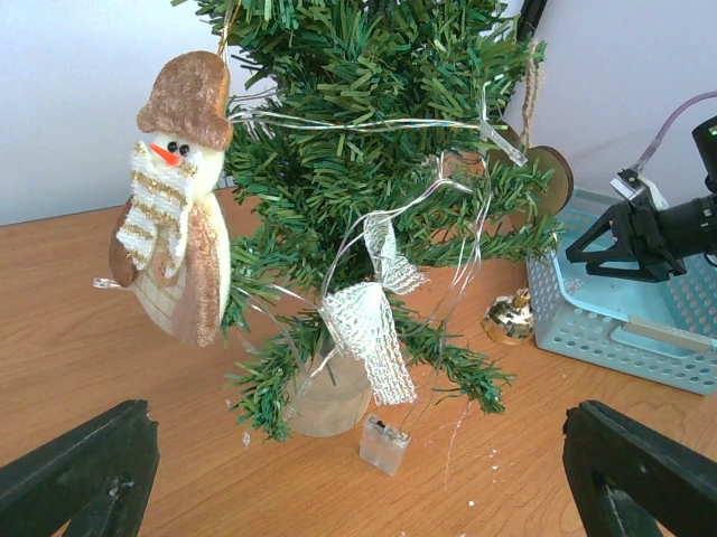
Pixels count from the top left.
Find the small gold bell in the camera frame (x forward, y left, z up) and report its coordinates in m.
(0.312, -0.110, -0.037)
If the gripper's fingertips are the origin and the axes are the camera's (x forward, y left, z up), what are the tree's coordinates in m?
(0.062, 0.004, 0.110)
